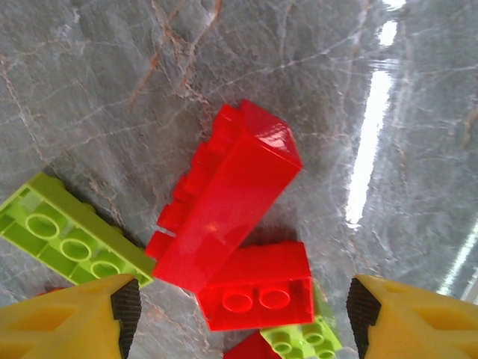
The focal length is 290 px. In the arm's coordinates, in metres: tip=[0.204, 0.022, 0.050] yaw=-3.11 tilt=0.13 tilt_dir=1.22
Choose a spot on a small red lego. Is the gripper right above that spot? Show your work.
Small red lego: pixel (252, 348)
Going straight down, the gripper lands at: (247, 210)
Offset right in the picture ~ 0.004 m
Offset up in the picture ~ -0.094 m
Picture right, in the arm's axes = (cos(yaw), sin(yaw)) = (cos(-3.11), sin(-3.11)) = (-1.000, -0.032)
Picture up, in the arm's axes = (-sin(yaw), cos(yaw)) = (0.032, -1.000)
Move = offset right * picture right + offset up * picture up = 0.004 * (-1.000, -0.032) + (-0.094) * (0.032, -1.000) = (-0.007, 0.094) m
Goal = tip + move = (0.204, 0.022) + (-0.007, 0.094) = (0.197, 0.116) m
Distance to move = sqrt((-0.007)**2 + 0.094**2) = 0.094 m
Lined up (within 0.02 m)? 0.094 >= 0.02, so no
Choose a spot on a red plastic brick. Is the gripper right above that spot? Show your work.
Red plastic brick: pixel (248, 162)
Going straight down, the gripper lands at: (247, 210)
Offset right in the picture ~ 0.000 m
Offset up in the picture ~ 0.041 m
Picture right, in the arm's axes = (cos(yaw), sin(yaw)) = (cos(-3.11), sin(-3.11)) = (-1.000, -0.032)
Picture up, in the arm's axes = (-sin(yaw), cos(yaw)) = (0.032, -1.000)
Move = offset right * picture right + offset up * picture up = 0.000 * (-1.000, -0.032) + 0.041 * (0.032, -1.000) = (0.001, -0.041) m
Goal = tip + move = (0.204, 0.022) + (0.001, -0.041) = (0.205, -0.019) m
Distance to move = sqrt(0.001**2 + (-0.041)**2) = 0.041 m
Lined up (within 0.02 m)? 0.041 >= 0.02, so no
